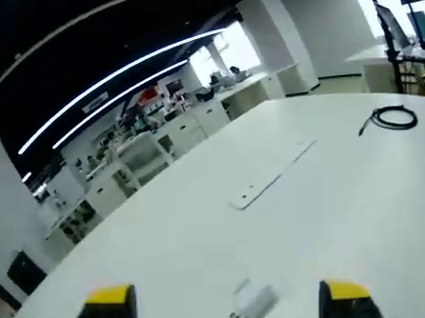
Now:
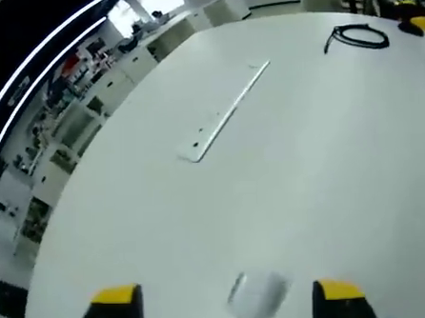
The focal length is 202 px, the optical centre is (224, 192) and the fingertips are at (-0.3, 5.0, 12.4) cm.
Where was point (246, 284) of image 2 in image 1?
[248, 284]
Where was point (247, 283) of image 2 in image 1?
[249, 284]
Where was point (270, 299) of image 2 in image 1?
[267, 300]
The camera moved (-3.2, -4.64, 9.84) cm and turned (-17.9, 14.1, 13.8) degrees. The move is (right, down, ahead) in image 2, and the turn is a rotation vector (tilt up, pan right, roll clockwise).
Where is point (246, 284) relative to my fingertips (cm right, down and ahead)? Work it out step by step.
Match in image 1: (248, 284)
Lens distortion: small
Corrected for the turn = (248, 284) rotated by (17.9, -14.1, -13.8) degrees = (210, 213)
Shift in y = 213 − 284 = -71 px
Pixels from centre = 213 − 192 = 21 px
Depth = (focal length × move down − pixels from centre × move ahead) ÷ shift = (202 × (-4.64) − 21 × 9.84) ÷ (-71) = (-937.28 − 206.64) ÷ (-71) = -1143.92 ÷ (-71) = 16.1 cm
Right of the camera ≈ 1.8 cm
Down from the camera ≈ 7.9 cm
Offset = (right, down, depth) − fingertips = (1.8, 7.9, 16.1) − (-0.3, 5.0, 12.4) = (2.1, 2.9, 3.7) cm
Between the fingers? no
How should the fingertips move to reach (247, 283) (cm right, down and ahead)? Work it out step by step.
Match in image 1: (249, 284)
Lens distortion: small
Corrected for the turn = (249, 284) rotated by (17.9, -14.1, -13.8) degrees = (211, 213)
Shift in y = 213 − 283 = -70 px
Pixels from centre = 213 − 192 = 21 px
Depth = (focal length × move down − pixels from centre × move ahead) ÷ shift = (202 × (-4.64) − 21 × 9.84) ÷ (-70) = (-937.28 − 206.64) ÷ (-70) = -1143.92 ÷ (-70) = 16.3 cm
Right of the camera ≈ 2.0 cm
Down from the camera ≈ 7.9 cm
Offset = (right, down, depth) − fingertips = (2.0, 7.9, 16.3) − (-0.3, 5.0, 12.4) = (2.3, 2.9, 3.9) cm
Between the fingers? no
